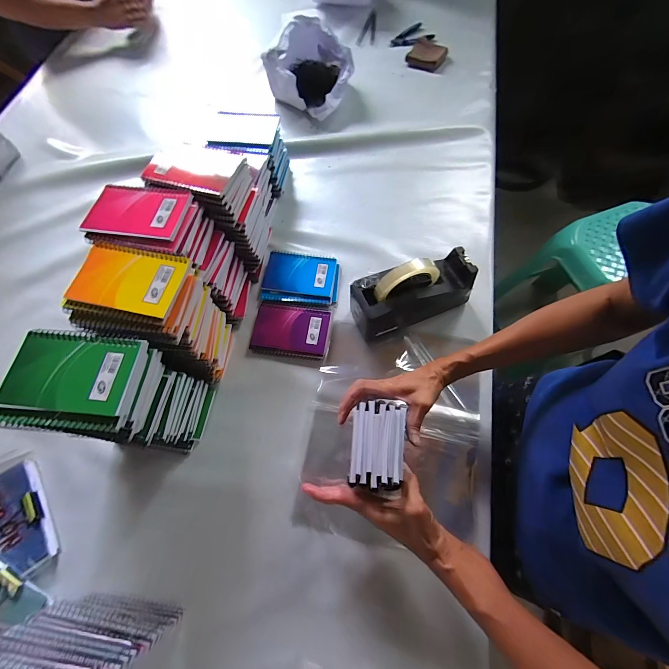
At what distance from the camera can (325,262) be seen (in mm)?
609

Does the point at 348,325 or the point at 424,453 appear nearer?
the point at 424,453

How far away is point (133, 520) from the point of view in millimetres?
457

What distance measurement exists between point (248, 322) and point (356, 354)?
21.0 cm

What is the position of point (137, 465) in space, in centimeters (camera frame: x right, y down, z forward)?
(-29.9, 20.0, 48.3)

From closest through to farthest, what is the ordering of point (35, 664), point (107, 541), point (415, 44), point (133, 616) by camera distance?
point (35, 664) < point (133, 616) < point (107, 541) < point (415, 44)

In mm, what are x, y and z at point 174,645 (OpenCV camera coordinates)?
(-201, 390, 399)

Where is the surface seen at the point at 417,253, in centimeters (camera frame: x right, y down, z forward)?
(16.7, -16.1, 63.0)

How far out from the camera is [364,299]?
0.487 m

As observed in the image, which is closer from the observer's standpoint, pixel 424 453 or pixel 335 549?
pixel 335 549

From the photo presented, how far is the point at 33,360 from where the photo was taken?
1.113ft

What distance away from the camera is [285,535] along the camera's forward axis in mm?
459

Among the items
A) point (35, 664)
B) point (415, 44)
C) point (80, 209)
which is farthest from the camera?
point (415, 44)

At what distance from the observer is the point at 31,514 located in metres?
0.466

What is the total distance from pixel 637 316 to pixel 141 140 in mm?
1088

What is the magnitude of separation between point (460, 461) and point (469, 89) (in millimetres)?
907

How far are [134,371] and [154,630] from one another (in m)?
0.297

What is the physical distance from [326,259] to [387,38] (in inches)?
31.89

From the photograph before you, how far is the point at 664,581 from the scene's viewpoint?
206 mm

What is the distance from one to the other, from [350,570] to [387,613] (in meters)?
0.068

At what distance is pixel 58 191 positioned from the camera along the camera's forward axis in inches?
29.35

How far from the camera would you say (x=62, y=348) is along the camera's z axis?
0.343 metres

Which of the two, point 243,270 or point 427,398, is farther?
point 243,270
